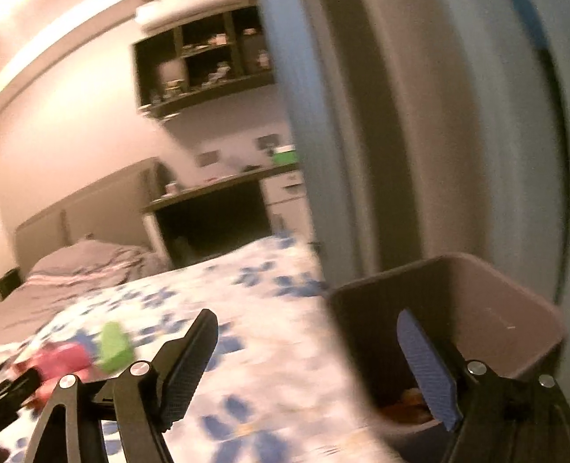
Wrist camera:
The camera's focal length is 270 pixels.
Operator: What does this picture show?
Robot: A bedroom seen from a robot or hand-held gripper's camera, with an open bin on a flowered surface, a few colourful items to the left, and a bed, desk and wall shelf behind.
Operator: Can you see whether the spot at pixel (284, 136) or the spot at pixel (273, 395) is farther from the camera? Reply in plain English.
Robot: Of the pair the spot at pixel (284, 136) and the spot at pixel (273, 395), the one farther out is the spot at pixel (284, 136).
Operator: The bin near (463, 308) — depth? No need to be exact. Reply in plain English.
Robot: From where the picture was taken, the bin near (463, 308) is about 33cm away.
Operator: how much further back is the spot at pixel (343, 195) compared to the spot at pixel (328, 355)
No need to be exact. Reply in plain English.
Robot: Compared with the spot at pixel (328, 355), the spot at pixel (343, 195) is farther from the lens by 32cm.
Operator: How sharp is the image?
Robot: It is somewhat soft and blurry, especially in the background.
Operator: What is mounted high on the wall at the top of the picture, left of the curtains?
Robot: A dark shelf unit with open compartments
